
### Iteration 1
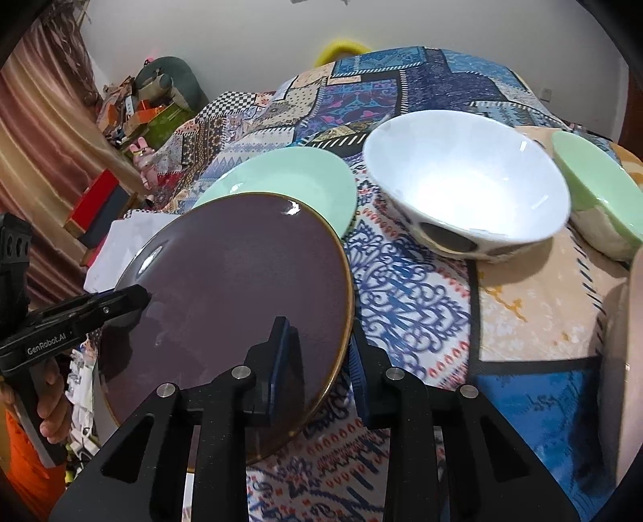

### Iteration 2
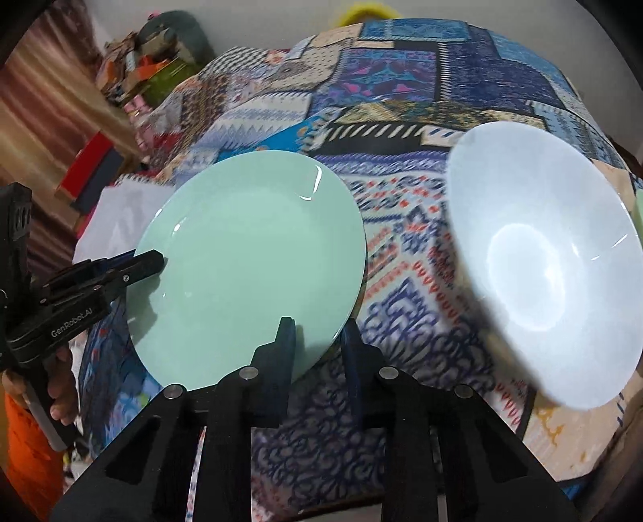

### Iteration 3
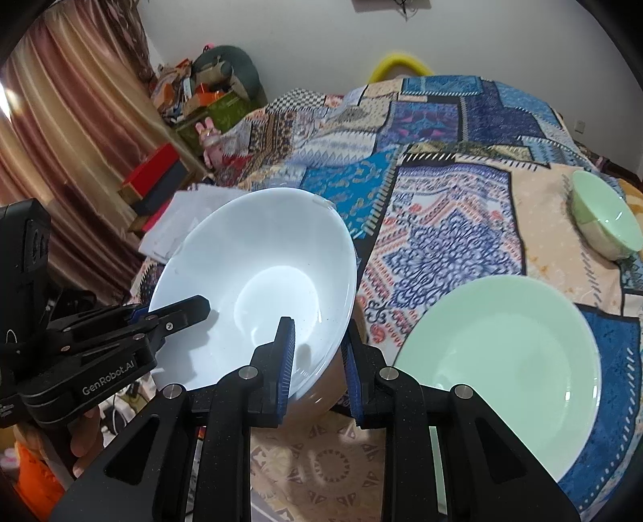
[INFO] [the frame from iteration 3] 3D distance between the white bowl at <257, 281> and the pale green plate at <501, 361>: 20 cm
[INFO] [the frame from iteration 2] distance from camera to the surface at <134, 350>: 15 cm
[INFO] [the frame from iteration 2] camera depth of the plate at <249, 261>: 15 cm
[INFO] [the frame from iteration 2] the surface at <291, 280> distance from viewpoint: 14 cm
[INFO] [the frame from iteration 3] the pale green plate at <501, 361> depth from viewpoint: 14 cm
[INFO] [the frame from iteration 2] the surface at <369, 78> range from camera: 32 cm
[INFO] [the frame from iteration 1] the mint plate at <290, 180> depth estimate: 24 cm
